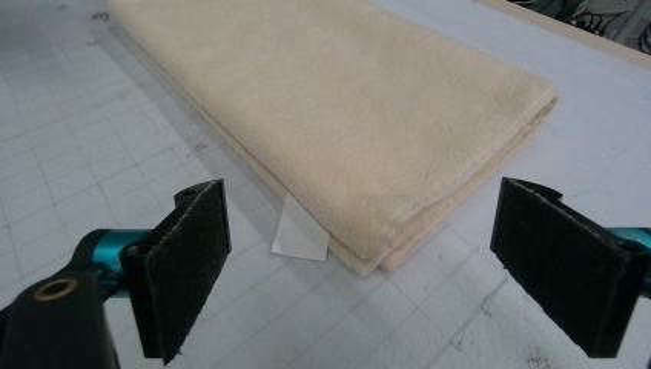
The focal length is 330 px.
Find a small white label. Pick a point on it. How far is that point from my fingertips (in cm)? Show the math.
Where the fingertips would meet: at (351, 210), depth ≈ 11.2 cm
Small white label: at (301, 234), depth ≈ 17.9 cm
Forward = object depth − fingertip depth = 17.9 − 11.2 = 6.7 cm
Right of the fingertips ≈ -2.1 cm
Down from the fingertips ≈ 1.8 cm
Total distance = √(forward² + right² + down²) = √(6.7² + (-2.1)² + 1.8²) = 7.2 cm
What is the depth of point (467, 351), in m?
0.147
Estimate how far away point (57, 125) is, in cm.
23.5
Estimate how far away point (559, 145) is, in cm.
23.0
